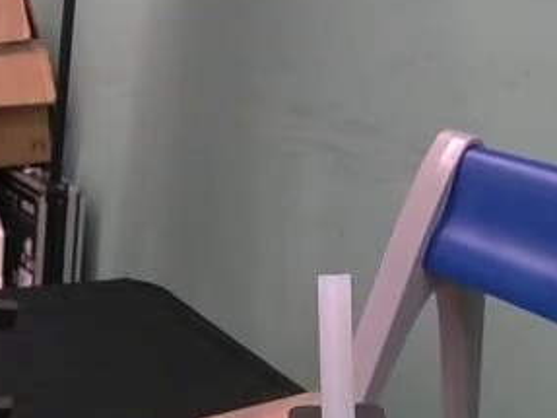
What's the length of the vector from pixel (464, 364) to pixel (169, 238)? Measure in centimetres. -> 113.6 cm
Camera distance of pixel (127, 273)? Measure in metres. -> 1.723 m
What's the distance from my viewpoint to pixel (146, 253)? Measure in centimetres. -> 163.5 cm
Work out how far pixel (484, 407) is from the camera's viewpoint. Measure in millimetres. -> 889 mm
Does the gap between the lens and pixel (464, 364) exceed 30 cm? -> yes
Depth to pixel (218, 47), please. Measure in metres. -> 1.362 m
